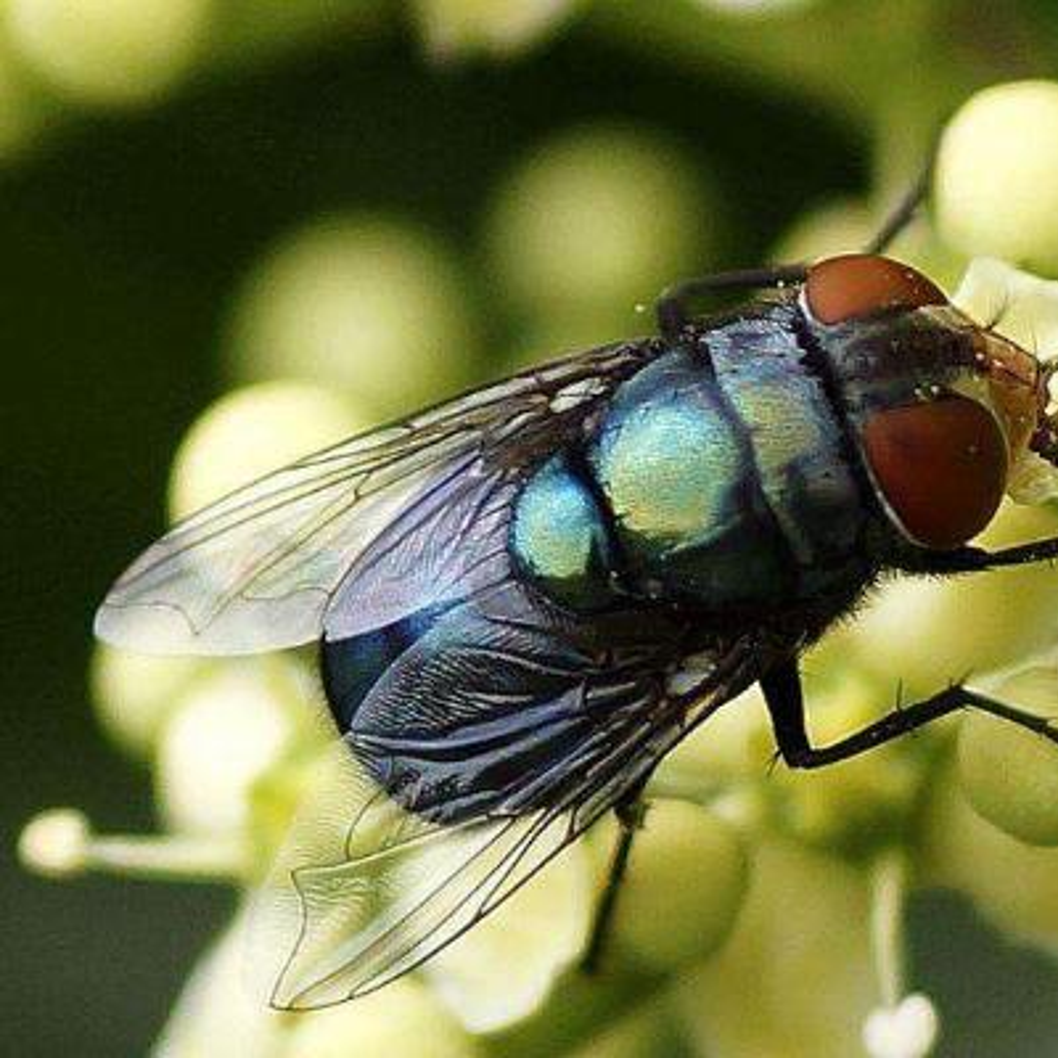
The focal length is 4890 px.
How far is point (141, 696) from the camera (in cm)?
6.8
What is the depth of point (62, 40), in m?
0.07
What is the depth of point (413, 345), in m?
0.08
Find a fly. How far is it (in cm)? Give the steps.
Position in the image: (604, 580)
Edge pixels: (279, 882), (1032, 358)
Apparent span = sqrt((1032 - 279)^2 + (882 - 358)^2) = 917 px
Actual span: about 1.2 cm
Distance from the camera = focal length * actual span / apparent span = 4890 * 1.2 / 917 = 6.4 cm
